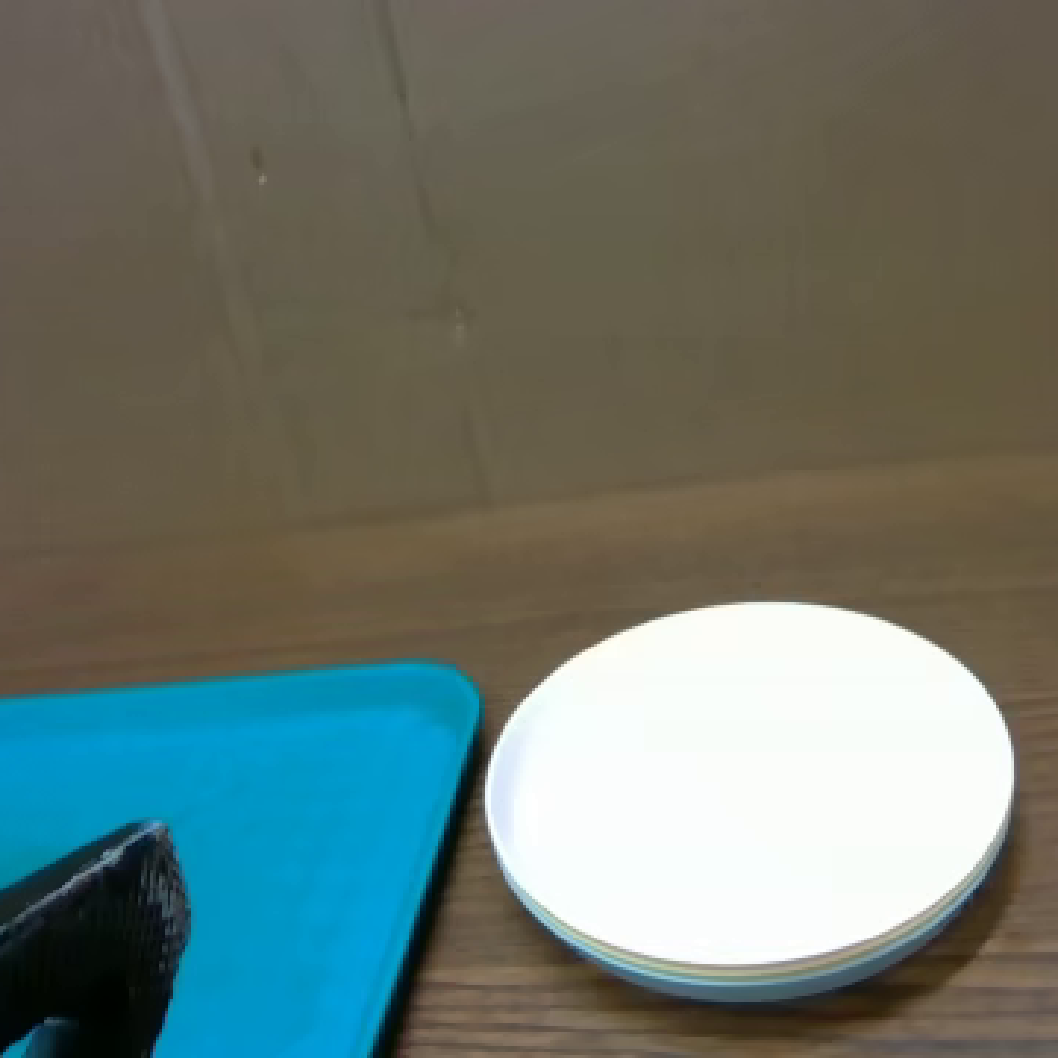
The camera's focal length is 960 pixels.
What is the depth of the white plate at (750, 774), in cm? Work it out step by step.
True span ≈ 17.8 cm
Edge pixels: (489, 789), (1012, 789)
Span in the image = 1012 - 489 = 523 px
Depth = focal length · true span / span in the image = 960 · 17.8 / 523 = 32.7 cm
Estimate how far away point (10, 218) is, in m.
0.597
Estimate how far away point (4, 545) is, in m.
0.699
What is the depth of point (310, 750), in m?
0.421
